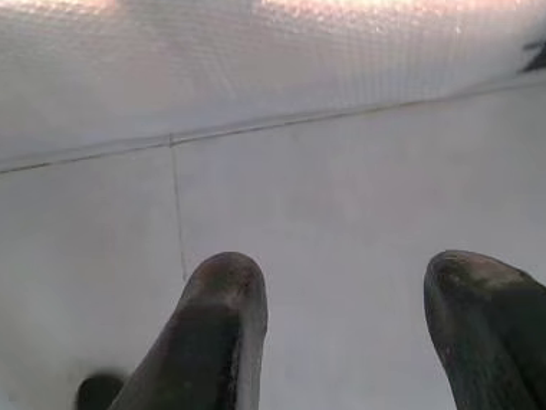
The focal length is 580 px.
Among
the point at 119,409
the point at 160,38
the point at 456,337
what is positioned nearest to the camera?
the point at 119,409

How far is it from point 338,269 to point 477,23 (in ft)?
0.95

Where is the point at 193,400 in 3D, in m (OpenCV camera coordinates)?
(-0.009, 0.021, 0.061)

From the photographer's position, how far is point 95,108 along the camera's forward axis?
61.6cm

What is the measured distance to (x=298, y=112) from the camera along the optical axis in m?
0.68

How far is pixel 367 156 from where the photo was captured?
25.68 inches

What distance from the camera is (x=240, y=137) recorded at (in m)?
0.68

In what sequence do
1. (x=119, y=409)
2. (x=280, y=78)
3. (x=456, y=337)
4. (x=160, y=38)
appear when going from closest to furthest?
(x=119, y=409)
(x=456, y=337)
(x=160, y=38)
(x=280, y=78)

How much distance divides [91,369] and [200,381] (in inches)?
26.24

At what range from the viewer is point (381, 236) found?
2.099 feet

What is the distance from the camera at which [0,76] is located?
526 millimetres

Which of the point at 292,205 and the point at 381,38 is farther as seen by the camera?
the point at 292,205

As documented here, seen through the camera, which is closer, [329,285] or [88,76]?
[88,76]

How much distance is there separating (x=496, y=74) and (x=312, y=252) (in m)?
0.28

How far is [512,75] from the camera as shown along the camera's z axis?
2.093 feet

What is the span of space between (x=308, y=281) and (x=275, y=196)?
0.10 m

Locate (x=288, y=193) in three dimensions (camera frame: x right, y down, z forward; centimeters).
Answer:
(1.7, -1.3, 66.2)

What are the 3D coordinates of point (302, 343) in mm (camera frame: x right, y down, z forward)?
(33, 155, 634)

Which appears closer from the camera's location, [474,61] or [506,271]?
[506,271]

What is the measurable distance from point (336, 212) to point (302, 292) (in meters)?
0.10

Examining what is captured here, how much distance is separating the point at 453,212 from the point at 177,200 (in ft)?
1.04

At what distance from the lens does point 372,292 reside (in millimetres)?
632

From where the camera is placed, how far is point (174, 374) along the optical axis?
0.06m
